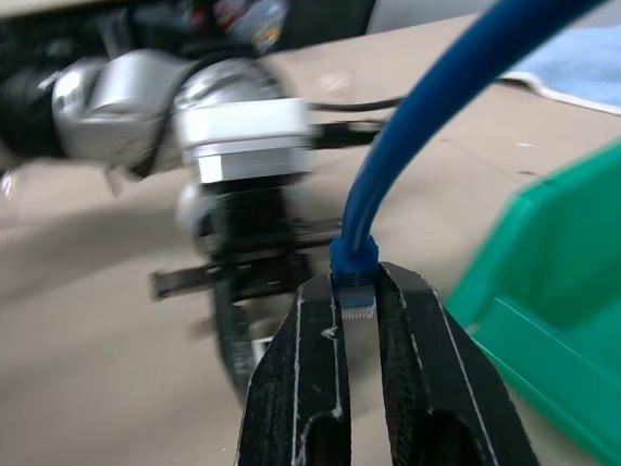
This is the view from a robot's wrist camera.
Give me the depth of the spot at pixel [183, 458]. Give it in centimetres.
16.7
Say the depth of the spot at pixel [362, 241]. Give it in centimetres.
8.2
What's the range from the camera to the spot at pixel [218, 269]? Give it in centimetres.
19.4
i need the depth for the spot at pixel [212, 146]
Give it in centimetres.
17.0
